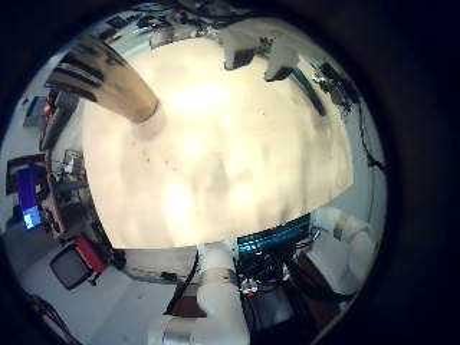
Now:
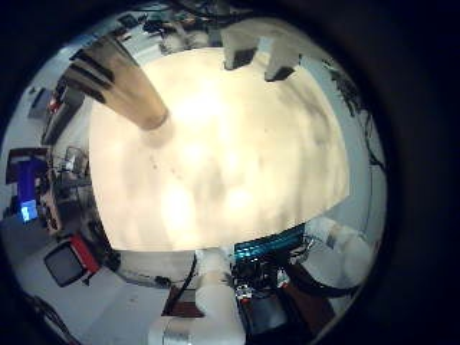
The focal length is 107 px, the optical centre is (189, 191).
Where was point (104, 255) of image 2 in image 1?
[109, 254]
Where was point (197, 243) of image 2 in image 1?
[199, 238]
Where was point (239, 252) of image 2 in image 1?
[245, 245]
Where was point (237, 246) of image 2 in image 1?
[242, 239]
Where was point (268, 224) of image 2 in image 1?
[272, 216]
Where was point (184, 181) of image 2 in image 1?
[180, 173]
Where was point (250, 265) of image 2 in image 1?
[255, 258]
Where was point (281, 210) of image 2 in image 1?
[285, 201]
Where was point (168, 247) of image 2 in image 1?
[169, 243]
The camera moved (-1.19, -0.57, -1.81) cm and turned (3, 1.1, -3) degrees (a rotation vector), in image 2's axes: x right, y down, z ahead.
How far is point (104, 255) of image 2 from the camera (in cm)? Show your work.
Match in image 1: (109, 254)
Lens distortion: too large to triangulate
Depth by eye ~ 123.8 cm
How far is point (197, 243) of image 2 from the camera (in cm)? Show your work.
Match in image 1: (199, 238)
Lens distortion: small
Without the rotation = (199, 238) rotated by (-3, -1.1, 3) degrees = (194, 245)
Parallax in x = 194 - 197 = -3 px, too small to triangulate
Depth by eye ~ 31.0 cm
